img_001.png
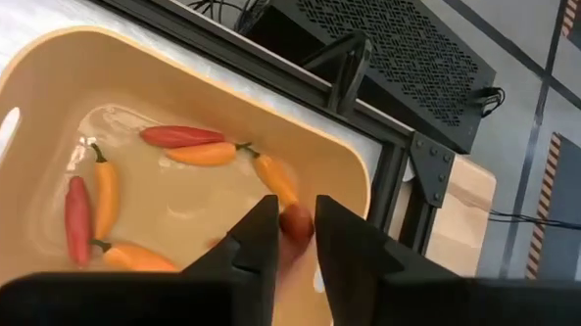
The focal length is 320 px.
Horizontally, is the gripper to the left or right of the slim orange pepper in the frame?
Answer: right
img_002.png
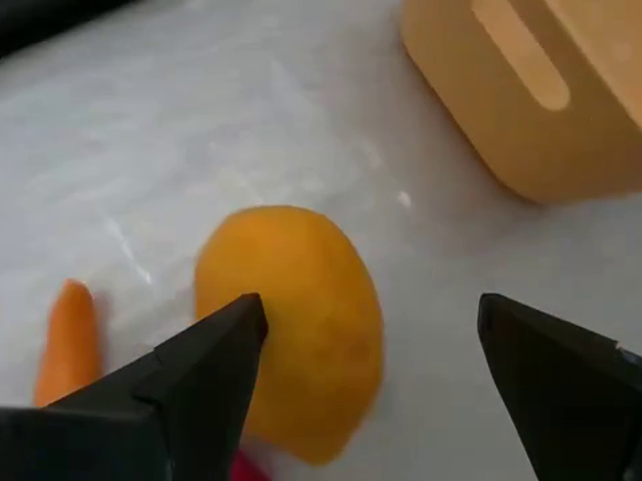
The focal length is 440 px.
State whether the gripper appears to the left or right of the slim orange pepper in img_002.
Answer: right
